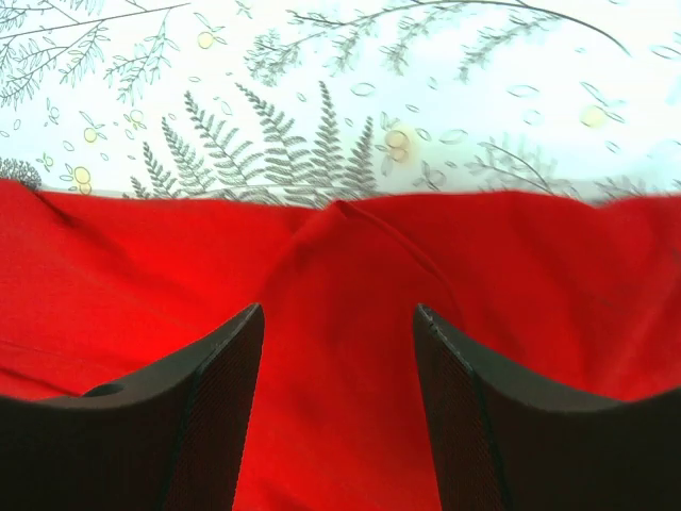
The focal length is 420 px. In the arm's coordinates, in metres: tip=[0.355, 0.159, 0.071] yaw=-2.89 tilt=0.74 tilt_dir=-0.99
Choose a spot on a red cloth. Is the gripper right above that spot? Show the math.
Red cloth: at (564, 284)
Spot straight below the gripper: (367, 283)
Offset right in the picture ≈ 0.083 m
Offset up in the picture ≈ 0.006 m
Picture right, in the arm's axes = (cos(yaw), sin(yaw)) = (cos(-2.89), sin(-2.89)) = (-0.969, -0.249)
Picture up, in the arm's axes = (-sin(yaw), cos(yaw)) = (0.249, -0.969)
Move = offset right · picture right + offset up · picture up = 0.083 · (-0.969, -0.249) + 0.006 · (0.249, -0.969) = (-0.079, -0.026) m
Target = tip + move = (0.355, 0.159) + (-0.079, -0.026) = (0.276, 0.133) m
Length of the move = √((-0.079)² + (-0.026)²) = 0.083 m
Lined up (within 0.02 m)? 0.083 ≥ 0.02, so no
